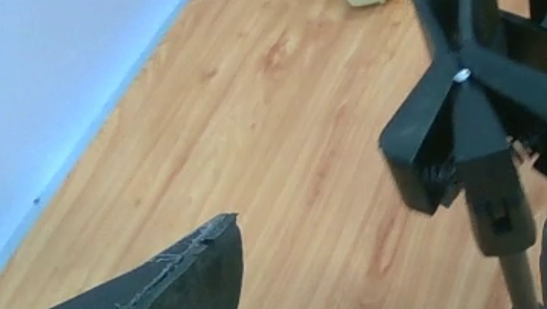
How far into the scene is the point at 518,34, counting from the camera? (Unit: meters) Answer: 0.284
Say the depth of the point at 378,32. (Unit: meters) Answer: 0.635
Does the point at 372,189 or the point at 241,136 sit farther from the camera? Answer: point at 241,136
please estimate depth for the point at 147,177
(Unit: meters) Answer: 0.645
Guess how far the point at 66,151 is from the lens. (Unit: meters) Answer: 0.713
